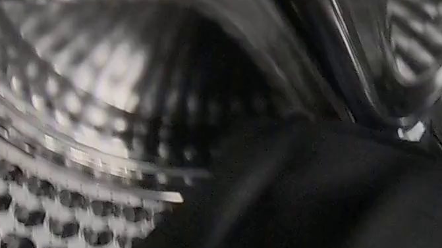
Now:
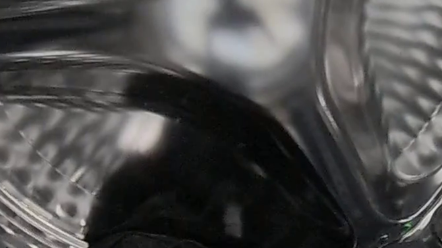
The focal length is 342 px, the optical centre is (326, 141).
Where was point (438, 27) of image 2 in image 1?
out of view
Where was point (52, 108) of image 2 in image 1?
[51, 2]
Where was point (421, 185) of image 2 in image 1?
[420, 87]
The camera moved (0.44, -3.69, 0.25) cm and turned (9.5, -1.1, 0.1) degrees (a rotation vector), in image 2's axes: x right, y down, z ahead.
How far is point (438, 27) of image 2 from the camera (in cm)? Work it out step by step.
In image 1: out of view, so can't triangulate
Estimated depth ≈ 24.8 cm
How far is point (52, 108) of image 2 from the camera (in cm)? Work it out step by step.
In image 1: (51, 2)
Lens distortion: too large to triangulate
Estimated depth ≈ 17.3 cm
